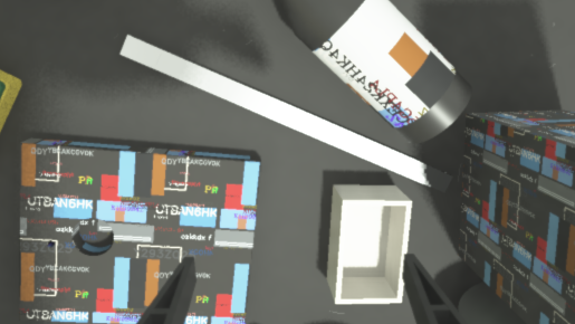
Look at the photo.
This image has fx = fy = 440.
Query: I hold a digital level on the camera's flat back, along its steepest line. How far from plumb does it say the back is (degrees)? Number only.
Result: 74
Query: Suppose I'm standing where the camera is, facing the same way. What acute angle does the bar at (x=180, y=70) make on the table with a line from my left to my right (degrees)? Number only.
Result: 24
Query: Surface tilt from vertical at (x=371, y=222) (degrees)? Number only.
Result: 90
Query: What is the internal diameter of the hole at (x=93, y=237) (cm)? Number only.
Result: 2.5
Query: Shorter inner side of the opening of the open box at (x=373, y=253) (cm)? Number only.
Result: 3.7
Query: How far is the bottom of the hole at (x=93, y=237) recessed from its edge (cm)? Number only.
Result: 1.2
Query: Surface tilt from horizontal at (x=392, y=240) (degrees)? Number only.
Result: 88
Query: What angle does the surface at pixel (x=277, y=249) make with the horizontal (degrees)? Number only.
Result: 0
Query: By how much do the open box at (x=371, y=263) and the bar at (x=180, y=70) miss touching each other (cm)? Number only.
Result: 0.9
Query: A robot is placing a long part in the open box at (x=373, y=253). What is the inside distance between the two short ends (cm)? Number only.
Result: 6.3
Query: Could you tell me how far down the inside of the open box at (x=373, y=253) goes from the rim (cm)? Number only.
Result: 2.7
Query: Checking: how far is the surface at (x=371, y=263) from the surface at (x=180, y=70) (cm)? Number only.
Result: 18.2
